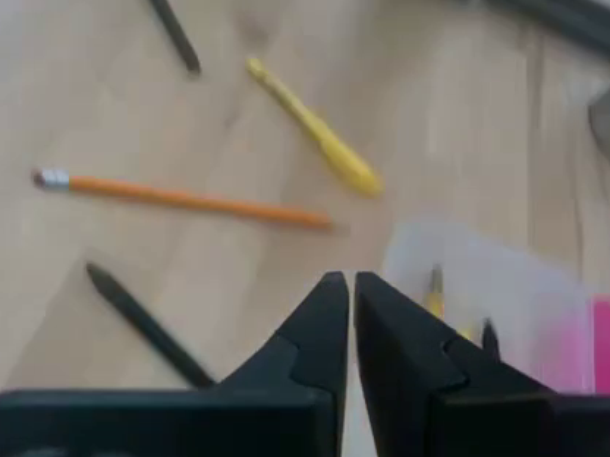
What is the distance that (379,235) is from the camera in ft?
1.048

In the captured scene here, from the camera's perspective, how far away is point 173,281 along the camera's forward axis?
0.861ft

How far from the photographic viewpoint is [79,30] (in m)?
0.325

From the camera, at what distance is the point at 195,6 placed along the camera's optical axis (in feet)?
1.214

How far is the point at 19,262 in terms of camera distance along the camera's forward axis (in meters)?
0.242

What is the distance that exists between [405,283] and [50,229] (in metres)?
0.211

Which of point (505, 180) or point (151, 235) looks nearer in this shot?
point (151, 235)

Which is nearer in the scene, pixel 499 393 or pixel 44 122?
pixel 499 393

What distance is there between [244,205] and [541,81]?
1.142 ft

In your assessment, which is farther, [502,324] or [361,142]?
[361,142]

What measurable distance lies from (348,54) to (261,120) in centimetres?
11.5

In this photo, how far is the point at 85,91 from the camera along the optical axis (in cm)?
30.3

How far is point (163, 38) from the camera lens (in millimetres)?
344

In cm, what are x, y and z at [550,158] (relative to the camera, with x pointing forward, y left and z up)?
(41.3, -21.4, 6.1)

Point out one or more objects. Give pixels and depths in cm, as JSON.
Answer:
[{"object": "black pen", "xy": [150, 325], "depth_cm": 24.2}]

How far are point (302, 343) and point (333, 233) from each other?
0.236m

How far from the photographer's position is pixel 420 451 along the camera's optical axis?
0.217ft

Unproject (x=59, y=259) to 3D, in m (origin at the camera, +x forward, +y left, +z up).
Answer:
(0.249, 0.130, -0.017)
